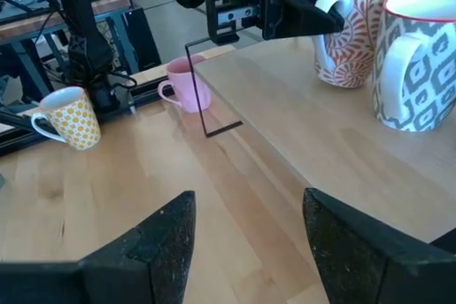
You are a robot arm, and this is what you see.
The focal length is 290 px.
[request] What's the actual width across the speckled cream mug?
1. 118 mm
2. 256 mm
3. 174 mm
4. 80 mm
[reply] 1. 118 mm
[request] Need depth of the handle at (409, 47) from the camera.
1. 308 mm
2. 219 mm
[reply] 2. 219 mm
